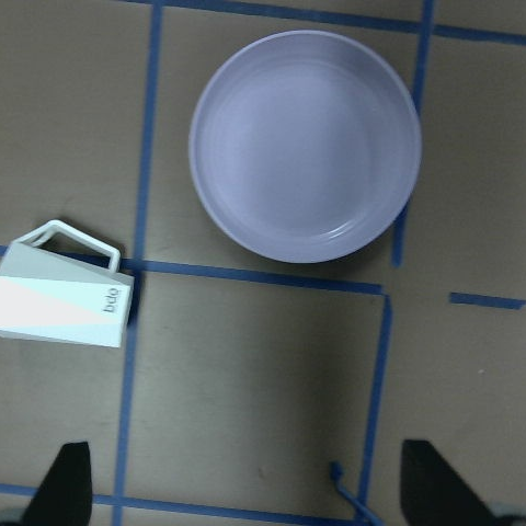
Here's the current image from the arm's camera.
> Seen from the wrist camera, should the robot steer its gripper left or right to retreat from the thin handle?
right
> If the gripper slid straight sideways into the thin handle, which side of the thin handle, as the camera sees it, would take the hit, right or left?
right
